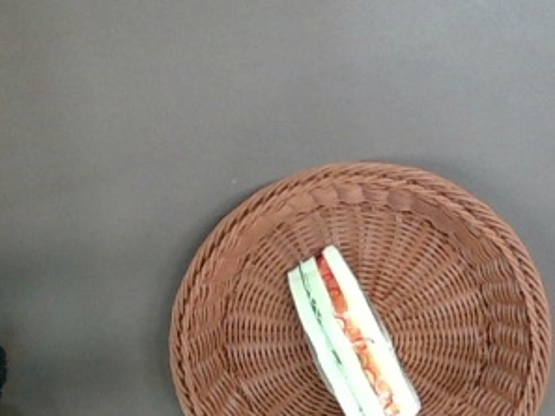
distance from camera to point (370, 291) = 58.8 cm
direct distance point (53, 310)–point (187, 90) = 22.1 cm
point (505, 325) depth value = 58.1 cm
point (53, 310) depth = 62.0 cm
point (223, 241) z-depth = 55.2 cm
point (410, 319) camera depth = 59.7 cm
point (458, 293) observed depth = 59.3 cm
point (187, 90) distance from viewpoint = 58.5 cm
